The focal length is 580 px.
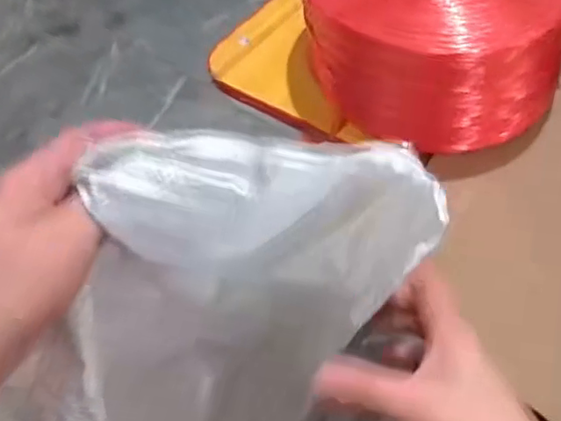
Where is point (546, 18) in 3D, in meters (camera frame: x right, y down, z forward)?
(0.224, -0.162, 0.448)

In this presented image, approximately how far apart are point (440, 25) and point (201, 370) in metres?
0.332

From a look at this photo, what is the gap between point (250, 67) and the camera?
64.2 centimetres

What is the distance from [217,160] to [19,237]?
0.312 feet

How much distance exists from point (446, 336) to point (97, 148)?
0.699 ft

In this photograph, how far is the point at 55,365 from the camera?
1.106ft

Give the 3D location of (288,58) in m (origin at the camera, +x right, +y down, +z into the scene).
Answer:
(0.013, -0.169, 0.648)

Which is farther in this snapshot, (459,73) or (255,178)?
(459,73)

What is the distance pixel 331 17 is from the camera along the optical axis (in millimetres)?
518

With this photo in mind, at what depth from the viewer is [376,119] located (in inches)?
22.30

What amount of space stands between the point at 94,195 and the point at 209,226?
5.6 centimetres

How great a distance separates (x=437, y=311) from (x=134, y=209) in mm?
181

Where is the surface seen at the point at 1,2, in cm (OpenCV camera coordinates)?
(-76.6, -60.0, 182.7)

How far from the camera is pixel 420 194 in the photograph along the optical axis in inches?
10.32

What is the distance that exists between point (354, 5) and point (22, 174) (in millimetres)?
315

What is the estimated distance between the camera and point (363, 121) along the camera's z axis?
0.576m

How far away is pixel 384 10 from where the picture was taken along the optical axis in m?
0.491

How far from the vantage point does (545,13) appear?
0.446 m

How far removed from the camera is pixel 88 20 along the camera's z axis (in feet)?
6.396
